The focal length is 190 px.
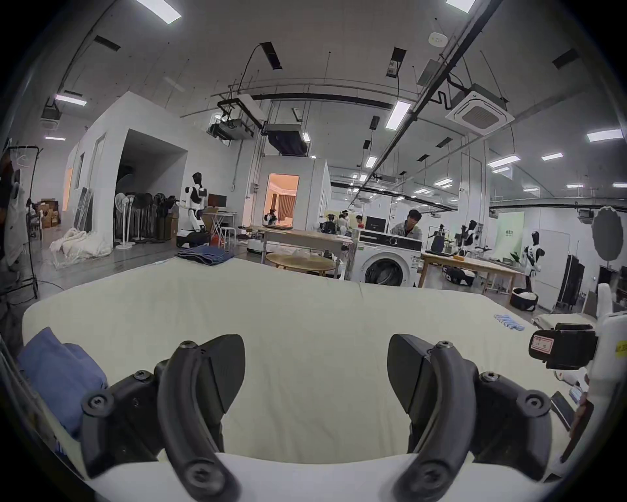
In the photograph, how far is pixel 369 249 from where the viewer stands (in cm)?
148.5

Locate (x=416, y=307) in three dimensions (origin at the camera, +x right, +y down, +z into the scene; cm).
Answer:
(45.4, 24.9, 72.2)

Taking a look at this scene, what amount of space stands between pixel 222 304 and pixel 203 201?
12.048 feet

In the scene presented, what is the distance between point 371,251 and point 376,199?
7.14 m

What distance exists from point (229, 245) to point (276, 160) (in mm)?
3700

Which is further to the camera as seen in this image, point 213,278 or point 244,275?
point 244,275

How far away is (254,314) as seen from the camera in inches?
20.23

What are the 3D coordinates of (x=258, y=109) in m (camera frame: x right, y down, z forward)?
(-1.324, -3.389, 3.494)

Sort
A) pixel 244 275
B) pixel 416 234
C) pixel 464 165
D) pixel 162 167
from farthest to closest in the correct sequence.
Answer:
pixel 464 165 → pixel 162 167 → pixel 416 234 → pixel 244 275

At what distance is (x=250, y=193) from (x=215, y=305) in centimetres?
614.9

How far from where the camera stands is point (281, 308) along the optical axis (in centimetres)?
58.7

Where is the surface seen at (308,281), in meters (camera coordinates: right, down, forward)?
(-0.024, 0.147, 0.895)

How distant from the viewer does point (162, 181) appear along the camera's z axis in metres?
3.74

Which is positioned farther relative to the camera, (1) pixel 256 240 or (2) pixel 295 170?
(2) pixel 295 170

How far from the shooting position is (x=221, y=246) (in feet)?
13.05

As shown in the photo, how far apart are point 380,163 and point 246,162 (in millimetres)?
5058

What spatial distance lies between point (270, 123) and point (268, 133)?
3.938 ft

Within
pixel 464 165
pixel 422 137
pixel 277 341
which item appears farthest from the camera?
pixel 422 137

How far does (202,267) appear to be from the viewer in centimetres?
78.1

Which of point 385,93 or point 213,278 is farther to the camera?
point 385,93

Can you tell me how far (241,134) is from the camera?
192.28 inches

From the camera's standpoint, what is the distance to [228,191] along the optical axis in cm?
564.1

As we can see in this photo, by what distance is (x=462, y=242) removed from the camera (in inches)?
141.07
